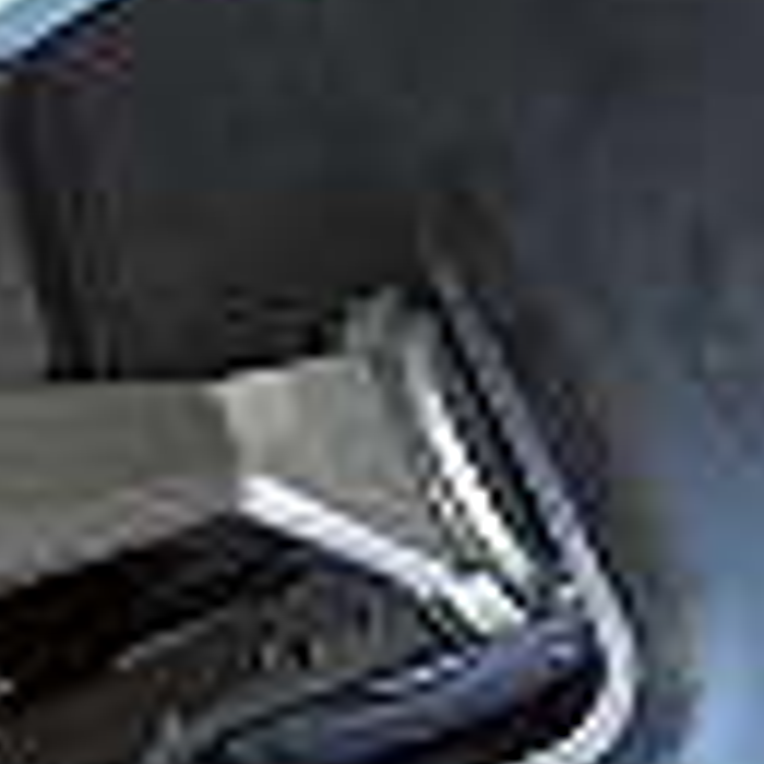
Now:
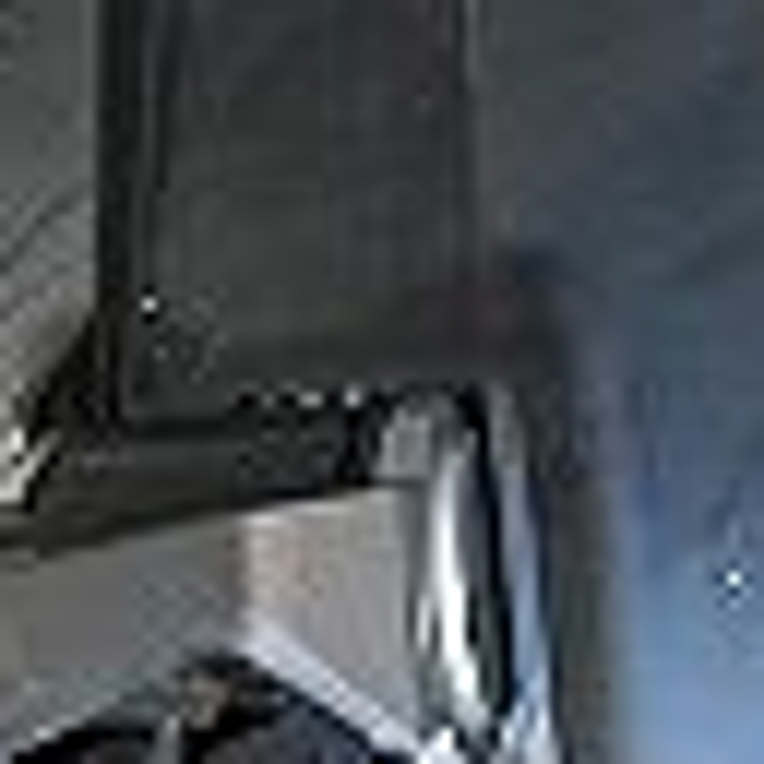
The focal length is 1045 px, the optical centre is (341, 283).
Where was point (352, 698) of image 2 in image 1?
[376, 545]
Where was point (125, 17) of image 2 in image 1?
[6, 89]
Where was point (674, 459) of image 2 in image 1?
[626, 282]
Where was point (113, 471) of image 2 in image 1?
hidden
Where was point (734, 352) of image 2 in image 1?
[645, 167]
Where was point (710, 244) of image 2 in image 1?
[591, 82]
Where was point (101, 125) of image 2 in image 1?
[12, 188]
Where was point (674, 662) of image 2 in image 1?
[690, 465]
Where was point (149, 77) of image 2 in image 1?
[45, 136]
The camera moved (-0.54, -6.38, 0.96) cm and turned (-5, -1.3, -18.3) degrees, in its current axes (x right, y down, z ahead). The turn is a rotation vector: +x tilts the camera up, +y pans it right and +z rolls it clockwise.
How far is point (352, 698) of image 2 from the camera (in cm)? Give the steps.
In image 1: (376, 545)
Lens distortion: small
Corrected for the turn = (376, 545) rotated by (5, 1.3, 18.3) degrees = (330, 453)
Disparity in y = 453 − 698 = -245 px
Pixels from centre = 453 − 283 = 170 px
Depth = (focal length × move down − pixels from centre × move ahead) / disparity = (1045 × (-6.38) − 170 × 0.96) / (-245) = (-6667.1 − 163.2) / (-245) = -6830.3 / (-245) = 27.9 cm
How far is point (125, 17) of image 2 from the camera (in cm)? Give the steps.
In image 1: (6, 89)
Lens distortion: small
Corrected for the turn = (6, 89) rotated by (5, 1.3, 18.3) degrees = (117, -98)
Disparity in y = -98 − 17 = -115 px
Pixels from centre = -98 − 283 = -381 px
Depth = (focal length × move down − pixels from centre × move ahead) / disparity = (1045 × (-6.38) − (-381) × 0.96) / (-115) = (-6667.1 − (-365.76)) / (-115) = -6301.34 / (-115) = 54.8 cm
